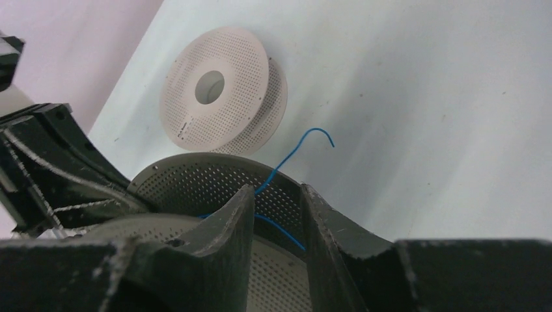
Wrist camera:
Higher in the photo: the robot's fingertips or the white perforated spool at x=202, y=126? The white perforated spool at x=202, y=126
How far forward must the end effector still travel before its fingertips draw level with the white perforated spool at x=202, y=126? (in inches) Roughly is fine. 8 inches
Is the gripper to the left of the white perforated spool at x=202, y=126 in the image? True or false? False
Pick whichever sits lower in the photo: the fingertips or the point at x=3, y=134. The fingertips
